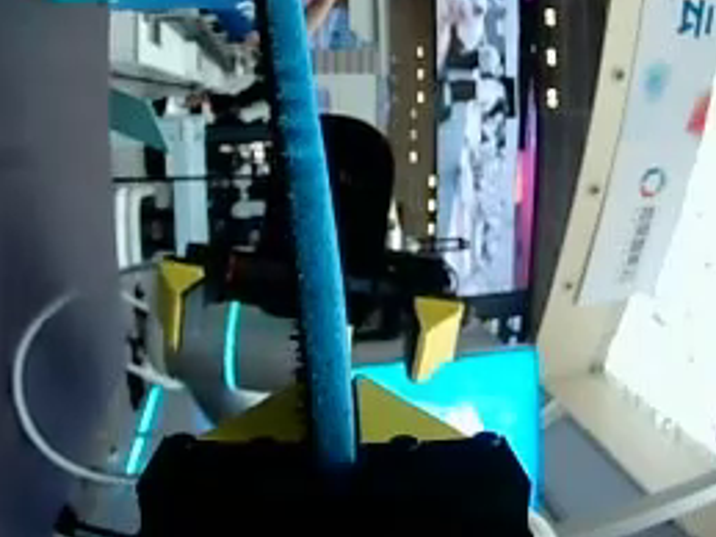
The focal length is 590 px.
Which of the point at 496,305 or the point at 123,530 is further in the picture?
the point at 496,305

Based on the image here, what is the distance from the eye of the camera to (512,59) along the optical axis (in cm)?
656.5

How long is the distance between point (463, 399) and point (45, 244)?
4.241 feet

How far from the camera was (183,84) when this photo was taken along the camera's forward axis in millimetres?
3969

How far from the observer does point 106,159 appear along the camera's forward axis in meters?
0.962

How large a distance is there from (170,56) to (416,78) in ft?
13.469

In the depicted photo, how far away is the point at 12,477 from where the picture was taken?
1.687ft

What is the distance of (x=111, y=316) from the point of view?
0.995m

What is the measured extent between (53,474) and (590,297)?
6.181m

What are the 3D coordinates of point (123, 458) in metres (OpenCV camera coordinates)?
(-1.500, 1.296, 3.491)

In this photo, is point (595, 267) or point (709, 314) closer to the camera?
point (709, 314)

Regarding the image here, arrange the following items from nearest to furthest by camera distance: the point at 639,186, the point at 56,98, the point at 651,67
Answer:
the point at 56,98, the point at 651,67, the point at 639,186

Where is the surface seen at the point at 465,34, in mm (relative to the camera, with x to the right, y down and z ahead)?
(1307, -2740, 6479)

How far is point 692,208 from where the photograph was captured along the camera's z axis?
18.671 feet

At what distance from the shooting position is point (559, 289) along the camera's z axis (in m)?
6.255

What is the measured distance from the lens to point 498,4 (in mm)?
6368

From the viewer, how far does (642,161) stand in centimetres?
540.3

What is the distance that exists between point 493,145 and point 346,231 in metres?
6.896

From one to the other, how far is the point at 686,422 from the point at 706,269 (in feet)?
5.297

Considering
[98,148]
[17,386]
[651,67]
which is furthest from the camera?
[651,67]

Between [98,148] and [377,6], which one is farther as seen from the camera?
[377,6]

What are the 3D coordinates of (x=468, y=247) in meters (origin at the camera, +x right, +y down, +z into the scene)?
(1.363, -0.235, 7.161)

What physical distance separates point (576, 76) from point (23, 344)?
625.9 centimetres
